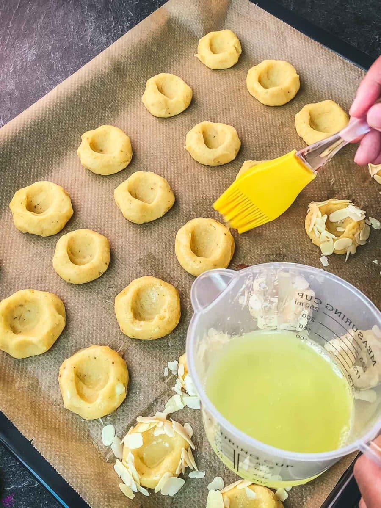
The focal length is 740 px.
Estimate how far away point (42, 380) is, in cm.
49.4
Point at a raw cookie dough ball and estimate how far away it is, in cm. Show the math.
Pixel: (155, 449)
Opposite edges: (139, 481), (170, 421)
Span in the image = sqrt((170 - 139)^2 + (481 - 421)^2) = 68 px
Actual span: about 4.3 cm
Distance from the camera = focal length * actual span / span in the image = 740 * 4.3 / 68 = 46.8 cm
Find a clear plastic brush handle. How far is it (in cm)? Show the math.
Pixel: (332, 144)
Opposite edges: (303, 163), (366, 122)
Span in the image = sqrt((366 - 303)^2 + (163 - 122)^2) = 75 px
Actual span: about 4.9 cm
Distance from the camera = focal length * actual span / span in the image = 740 * 4.9 / 75 = 48.3 cm
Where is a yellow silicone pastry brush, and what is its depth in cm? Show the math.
Pixel: (280, 180)
Opposite edges: (225, 219), (365, 121)
Span in the image = sqrt((365 - 225)^2 + (219 - 121)^2) = 171 px
Actual span: about 11.6 cm
Distance from the camera = focal length * actual span / span in the image = 740 * 11.6 / 171 = 50.2 cm
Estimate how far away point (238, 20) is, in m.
0.627
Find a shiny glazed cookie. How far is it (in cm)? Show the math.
Pixel: (93, 381)
Opposite edges: (76, 413), (111, 349)
Span in the image = sqrt((111 - 76)^2 + (413 - 349)^2) = 73 px
Actual span: about 4.8 cm
Distance from the camera = focal length * actual span / span in the image = 740 * 4.8 / 73 = 48.7 cm
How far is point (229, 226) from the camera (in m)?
0.542
